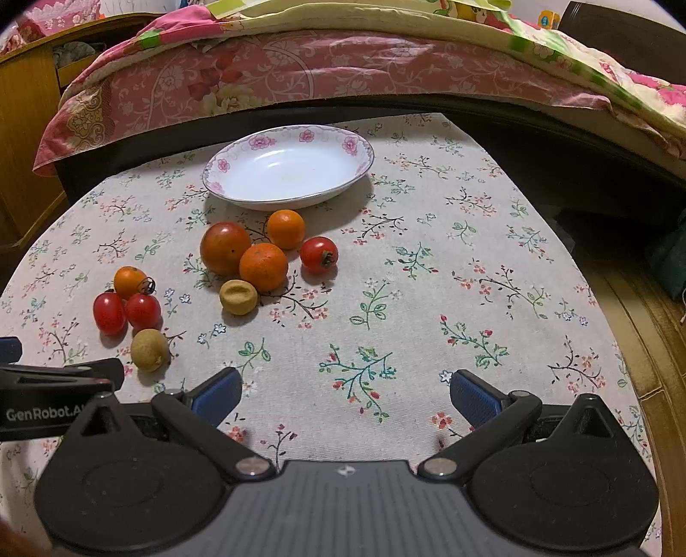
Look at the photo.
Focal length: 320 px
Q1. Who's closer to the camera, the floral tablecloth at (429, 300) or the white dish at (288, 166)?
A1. floral tablecloth

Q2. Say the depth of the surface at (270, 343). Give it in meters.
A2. 0.208

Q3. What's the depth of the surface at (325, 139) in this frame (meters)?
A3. 0.358

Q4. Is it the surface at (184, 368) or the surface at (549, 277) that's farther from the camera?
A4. surface at (549, 277)

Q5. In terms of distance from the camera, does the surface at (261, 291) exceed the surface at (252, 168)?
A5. no

